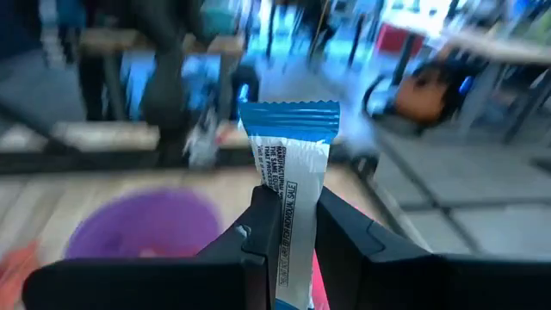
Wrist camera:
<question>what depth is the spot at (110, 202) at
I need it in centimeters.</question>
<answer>30.7cm.</answer>
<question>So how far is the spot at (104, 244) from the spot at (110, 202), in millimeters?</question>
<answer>47mm.</answer>
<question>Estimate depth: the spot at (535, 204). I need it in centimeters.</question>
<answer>194.2cm.</answer>
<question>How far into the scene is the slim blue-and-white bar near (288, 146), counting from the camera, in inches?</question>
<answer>3.6in.</answer>
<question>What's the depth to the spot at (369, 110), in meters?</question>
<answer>2.944m.</answer>
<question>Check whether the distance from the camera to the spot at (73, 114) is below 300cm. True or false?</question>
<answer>True.</answer>
